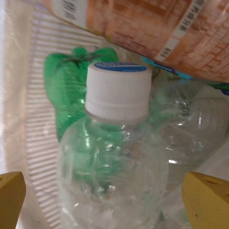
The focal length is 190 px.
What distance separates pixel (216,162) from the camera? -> 11.0 centimeters
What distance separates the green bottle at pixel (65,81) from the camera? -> 12.9 centimeters
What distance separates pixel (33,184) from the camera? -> 19.9 centimeters
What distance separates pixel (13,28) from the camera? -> 14.7 centimeters
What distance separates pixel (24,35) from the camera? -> 15.4 centimeters
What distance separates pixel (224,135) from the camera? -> 11.9 centimeters
